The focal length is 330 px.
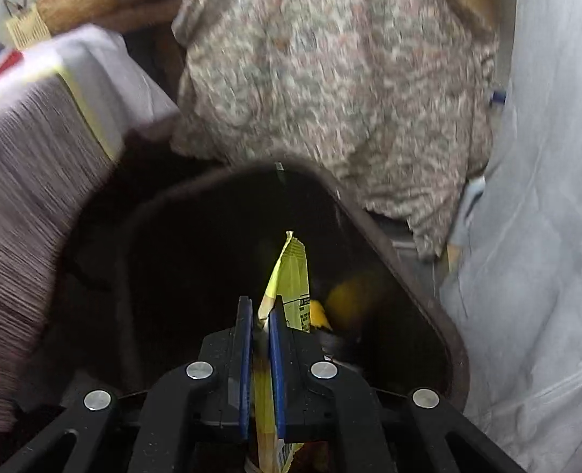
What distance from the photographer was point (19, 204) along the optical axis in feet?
0.453

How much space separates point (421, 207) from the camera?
2.066 feet

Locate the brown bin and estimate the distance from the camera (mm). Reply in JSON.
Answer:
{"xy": [430, 315], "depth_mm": 190}

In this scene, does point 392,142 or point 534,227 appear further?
point 392,142

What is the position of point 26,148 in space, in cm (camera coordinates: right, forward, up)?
(-15.7, 14.5, 5.2)

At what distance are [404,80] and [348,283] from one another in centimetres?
36.4

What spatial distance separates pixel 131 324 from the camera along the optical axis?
21.7cm

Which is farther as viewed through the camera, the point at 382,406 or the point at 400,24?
the point at 400,24

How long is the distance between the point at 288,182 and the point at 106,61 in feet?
0.691

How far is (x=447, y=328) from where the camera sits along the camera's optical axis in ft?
0.596

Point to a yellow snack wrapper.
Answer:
(290, 267)

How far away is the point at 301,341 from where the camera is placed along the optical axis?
0.102 metres

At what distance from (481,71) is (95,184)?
0.614m

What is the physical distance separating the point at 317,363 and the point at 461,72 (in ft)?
1.778

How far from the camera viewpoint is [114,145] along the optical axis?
23.5cm

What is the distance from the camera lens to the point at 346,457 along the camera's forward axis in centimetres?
5.3

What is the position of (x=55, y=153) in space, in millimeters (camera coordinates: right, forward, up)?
(-152, 170, 54)

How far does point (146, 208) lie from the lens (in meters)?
0.294

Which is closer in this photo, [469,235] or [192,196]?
[192,196]
